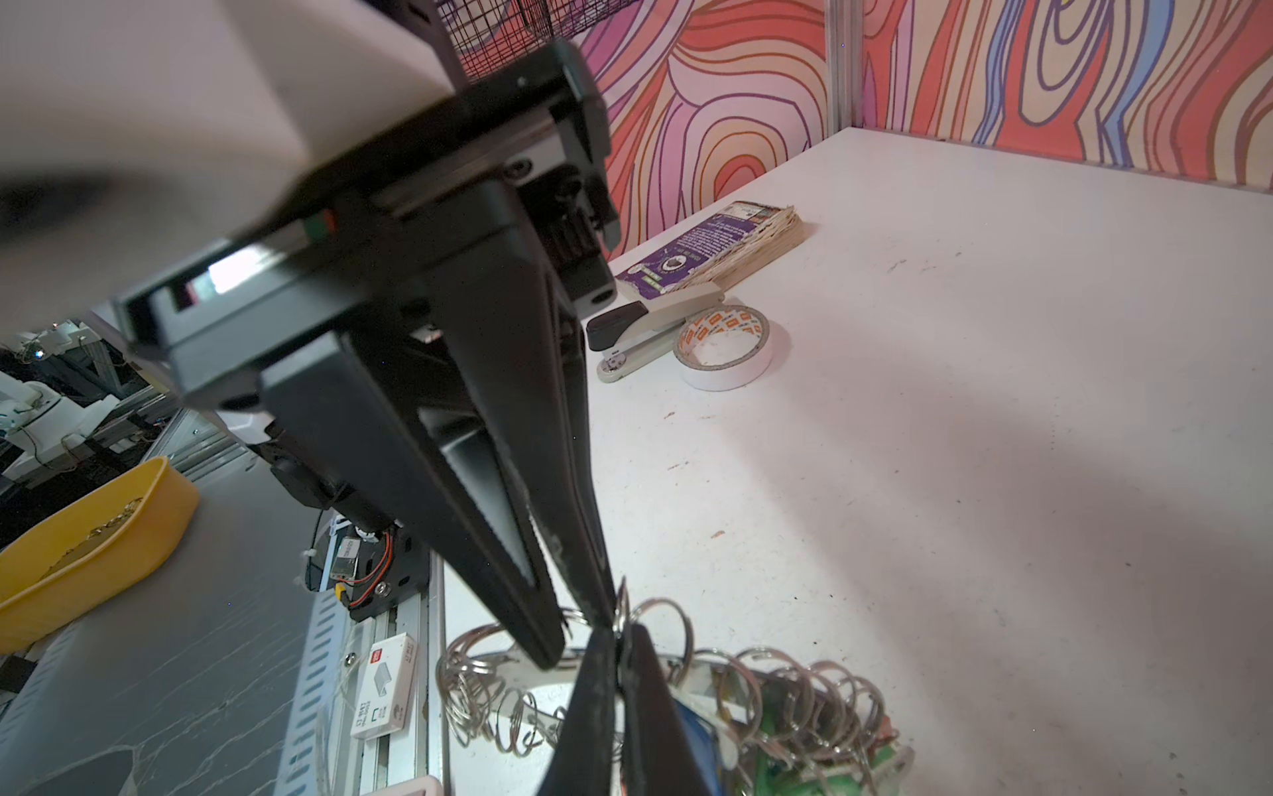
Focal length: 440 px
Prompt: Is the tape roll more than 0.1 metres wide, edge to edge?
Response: Nope.

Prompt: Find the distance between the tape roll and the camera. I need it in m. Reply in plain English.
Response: The camera is separated from the tape roll by 0.42 metres.

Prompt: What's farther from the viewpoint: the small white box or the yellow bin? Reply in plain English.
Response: Between the small white box and the yellow bin, the one lying at greater depth is the yellow bin.

